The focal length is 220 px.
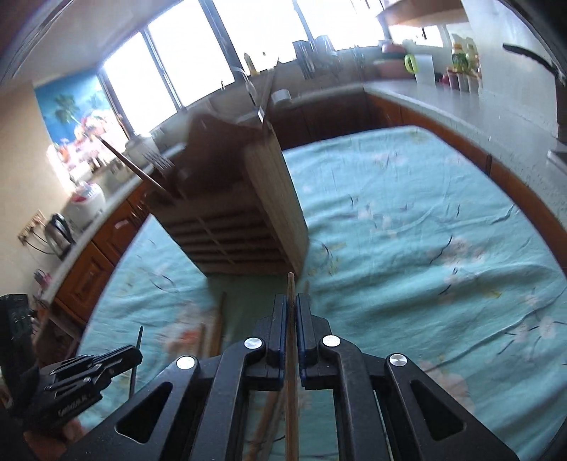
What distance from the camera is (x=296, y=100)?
0.98 meters

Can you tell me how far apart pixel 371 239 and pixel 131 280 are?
42.9 cm

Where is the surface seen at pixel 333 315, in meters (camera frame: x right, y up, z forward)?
(0.041, -0.064, 0.185)

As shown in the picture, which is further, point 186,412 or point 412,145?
point 412,145

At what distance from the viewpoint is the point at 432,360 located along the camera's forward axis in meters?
0.12

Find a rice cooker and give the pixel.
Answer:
(87,205)

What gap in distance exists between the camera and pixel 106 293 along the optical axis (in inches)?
13.83

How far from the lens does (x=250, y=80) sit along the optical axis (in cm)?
128.7

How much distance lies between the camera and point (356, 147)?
1.357 ft

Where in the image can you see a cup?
(424,68)

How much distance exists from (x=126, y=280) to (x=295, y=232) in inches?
14.84

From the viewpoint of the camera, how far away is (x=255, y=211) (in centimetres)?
17.5

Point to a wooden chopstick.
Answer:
(291, 284)

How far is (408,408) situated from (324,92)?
4.225ft

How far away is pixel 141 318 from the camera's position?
26.3 cm

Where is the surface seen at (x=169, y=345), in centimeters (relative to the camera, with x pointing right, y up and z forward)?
(-14.3, -12.2, 21.4)

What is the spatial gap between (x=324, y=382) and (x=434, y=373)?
122 millimetres

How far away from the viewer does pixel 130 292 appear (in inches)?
12.67

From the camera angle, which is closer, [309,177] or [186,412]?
[186,412]

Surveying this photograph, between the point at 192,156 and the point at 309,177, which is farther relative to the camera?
the point at 309,177
